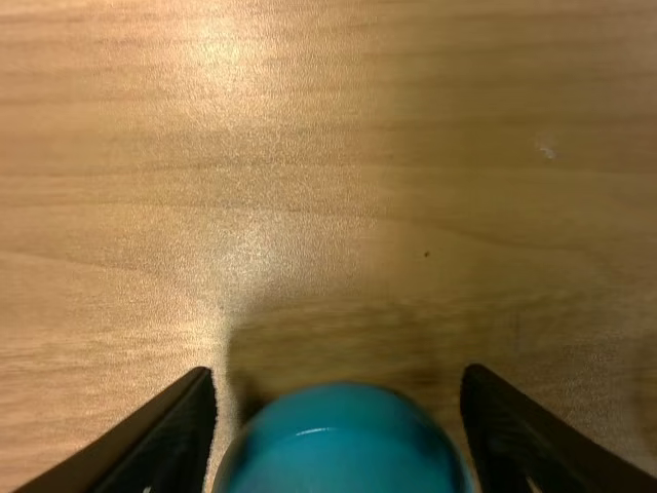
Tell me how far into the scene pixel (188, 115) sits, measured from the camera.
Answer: Roughly 3.8in.
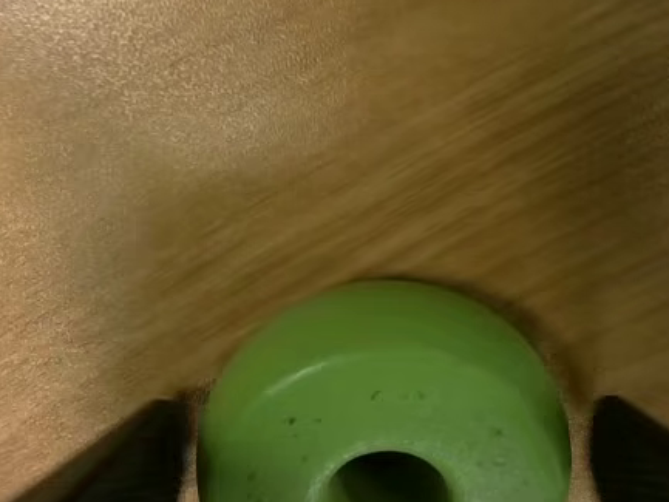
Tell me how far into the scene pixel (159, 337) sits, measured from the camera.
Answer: Roughly 3.8in.
